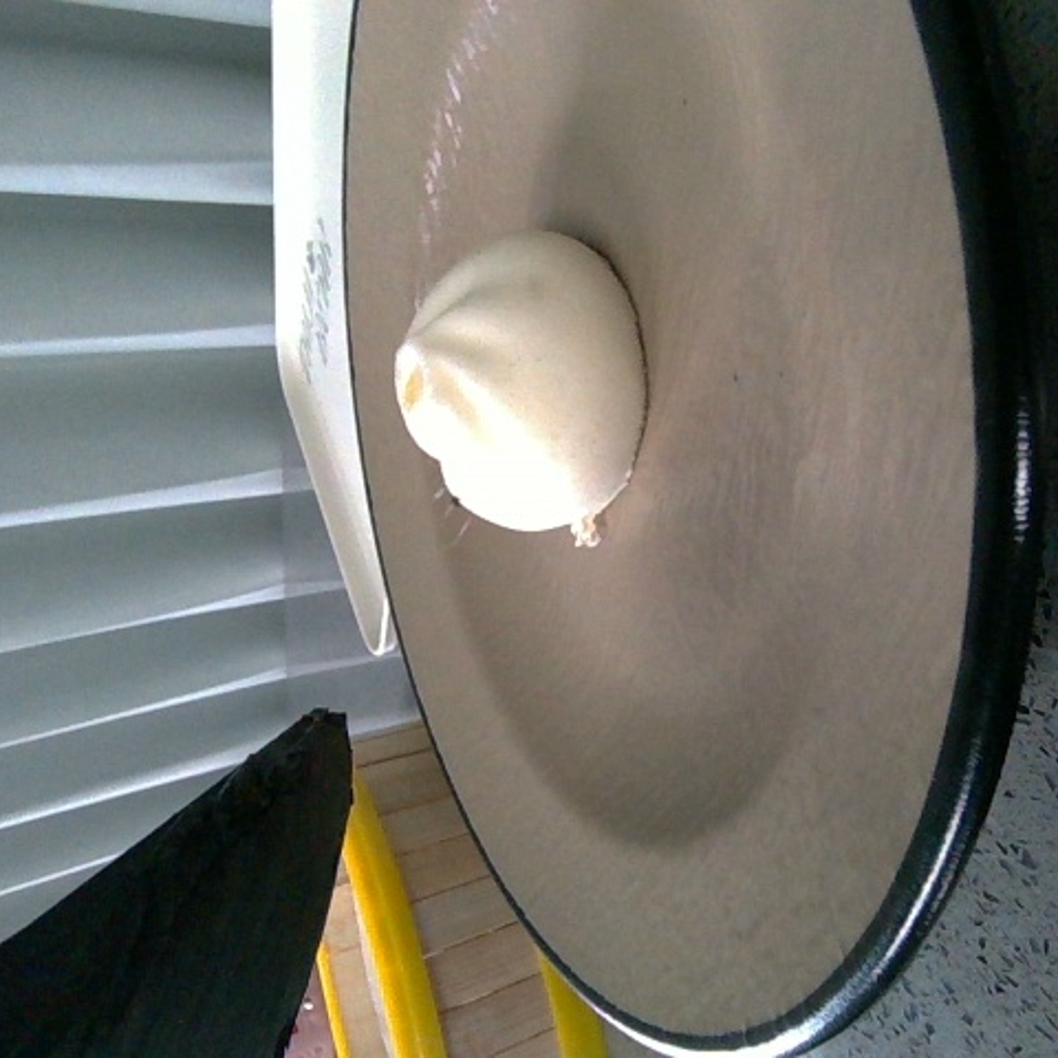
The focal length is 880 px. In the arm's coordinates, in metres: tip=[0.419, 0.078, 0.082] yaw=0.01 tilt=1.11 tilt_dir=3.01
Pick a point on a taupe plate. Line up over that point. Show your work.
Taupe plate: at (724, 726)
Going straight down, the gripper lands at: (834, 692)
Gap right in the image ≈ -0.034 m
Gap up in the image ≈ -0.030 m
Image right, in the arm's axes = (cos(yaw), sin(yaw)) = (cos(0.01), sin(0.01)) = (1.000, 0.010)
Image up, in the arm's axes = (-sin(yaw), cos(yaw)) = (-0.010, 1.000)
Move = gap right · image right + gap up · image up = -0.034 · (1.000, 0.010) + (-0.030) · (-0.010, 1.000) = (-0.034, -0.030) m
Goal = tip + move = (0.419, 0.078) + (-0.034, -0.030) = (0.385, 0.048) m
Length of the move = √((-0.034)² + (-0.030)²) = 0.045 m
Lined up before the move (within 0.02 m)? 0.045 ≥ 0.02, so no
